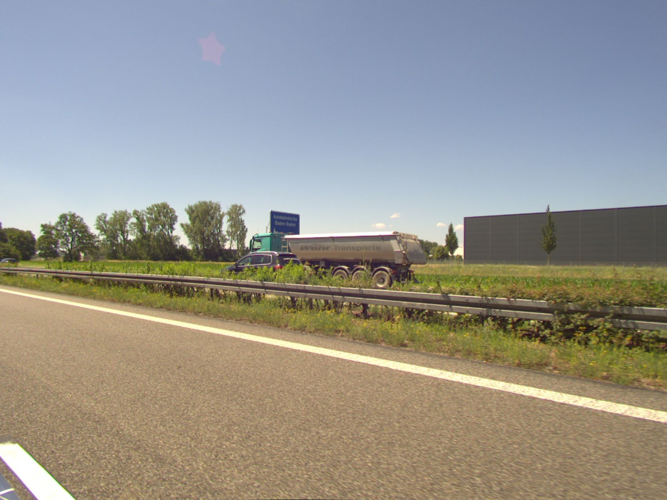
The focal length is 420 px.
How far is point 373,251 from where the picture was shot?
22.2 meters

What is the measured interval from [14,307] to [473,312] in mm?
12478

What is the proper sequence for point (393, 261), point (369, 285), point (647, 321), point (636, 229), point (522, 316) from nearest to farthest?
point (647, 321)
point (522, 316)
point (369, 285)
point (393, 261)
point (636, 229)

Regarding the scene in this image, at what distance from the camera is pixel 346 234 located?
23187 mm

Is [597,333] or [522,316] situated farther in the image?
[522,316]

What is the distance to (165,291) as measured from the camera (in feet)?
45.0

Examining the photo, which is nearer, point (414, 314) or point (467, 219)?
point (414, 314)

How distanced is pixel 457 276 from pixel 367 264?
1932 millimetres

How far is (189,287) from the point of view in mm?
12564

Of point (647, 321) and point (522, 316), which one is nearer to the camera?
point (647, 321)

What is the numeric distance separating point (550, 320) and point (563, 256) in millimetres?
73687

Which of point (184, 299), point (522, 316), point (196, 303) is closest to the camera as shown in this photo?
point (522, 316)

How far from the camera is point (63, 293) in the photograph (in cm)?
1516

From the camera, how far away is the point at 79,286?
1686 centimetres

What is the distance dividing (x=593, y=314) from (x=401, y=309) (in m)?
3.31

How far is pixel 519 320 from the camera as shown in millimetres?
7472

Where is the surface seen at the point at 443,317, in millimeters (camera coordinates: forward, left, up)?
(8096, -2074, -1250)

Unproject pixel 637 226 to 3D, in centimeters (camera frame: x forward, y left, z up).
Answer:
(6622, -4543, 346)

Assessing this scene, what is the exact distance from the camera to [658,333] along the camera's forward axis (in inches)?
233

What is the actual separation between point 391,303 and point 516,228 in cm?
7471

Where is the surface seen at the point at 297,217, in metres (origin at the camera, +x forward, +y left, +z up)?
(41.20, 3.61, 3.17)

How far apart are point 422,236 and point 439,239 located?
836 mm

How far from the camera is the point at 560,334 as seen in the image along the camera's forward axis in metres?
6.72
